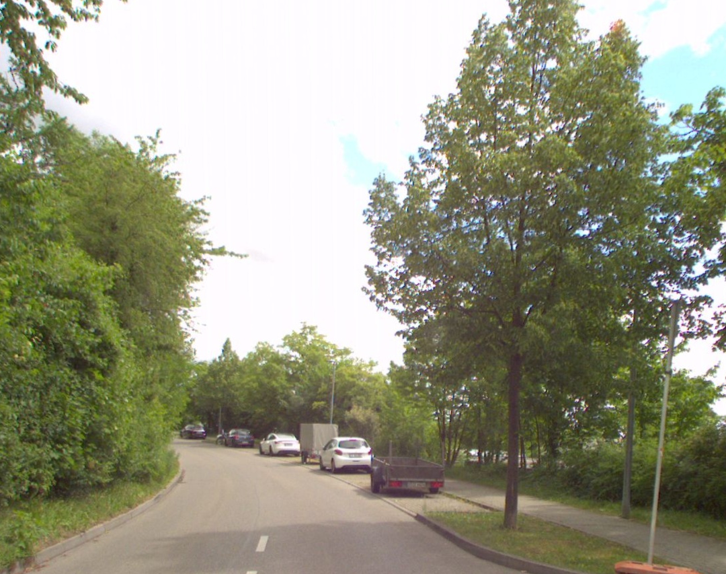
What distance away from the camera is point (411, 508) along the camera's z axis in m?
13.5

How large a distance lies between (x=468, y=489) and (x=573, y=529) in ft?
27.0

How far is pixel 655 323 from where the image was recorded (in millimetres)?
10627

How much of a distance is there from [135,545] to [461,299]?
629 cm

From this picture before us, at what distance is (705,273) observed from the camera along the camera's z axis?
10.2 meters

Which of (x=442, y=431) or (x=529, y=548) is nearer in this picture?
(x=529, y=548)

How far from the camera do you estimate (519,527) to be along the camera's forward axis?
10137 millimetres

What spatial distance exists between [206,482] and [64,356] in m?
10.7

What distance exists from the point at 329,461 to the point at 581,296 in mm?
19154

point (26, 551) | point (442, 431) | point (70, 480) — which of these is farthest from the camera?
point (442, 431)

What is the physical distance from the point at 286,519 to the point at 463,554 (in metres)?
5.05

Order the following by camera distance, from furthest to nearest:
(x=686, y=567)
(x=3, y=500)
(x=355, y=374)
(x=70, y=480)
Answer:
(x=355, y=374) → (x=70, y=480) → (x=3, y=500) → (x=686, y=567)

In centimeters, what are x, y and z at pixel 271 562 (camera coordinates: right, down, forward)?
(-116, 338, 770)

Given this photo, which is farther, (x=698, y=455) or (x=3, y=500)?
(x=698, y=455)

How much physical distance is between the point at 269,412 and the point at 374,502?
1713 inches

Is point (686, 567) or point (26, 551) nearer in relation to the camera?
point (686, 567)

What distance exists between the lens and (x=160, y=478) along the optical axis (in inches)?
743

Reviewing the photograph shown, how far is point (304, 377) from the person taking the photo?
2039 inches

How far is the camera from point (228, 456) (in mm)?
40269

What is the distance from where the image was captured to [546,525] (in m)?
10.5

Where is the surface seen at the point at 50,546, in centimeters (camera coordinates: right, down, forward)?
(-433, 347, 846)

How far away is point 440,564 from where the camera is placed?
7442 millimetres

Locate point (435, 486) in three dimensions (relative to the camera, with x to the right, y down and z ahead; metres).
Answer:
(1.89, 5.09, 16.37)
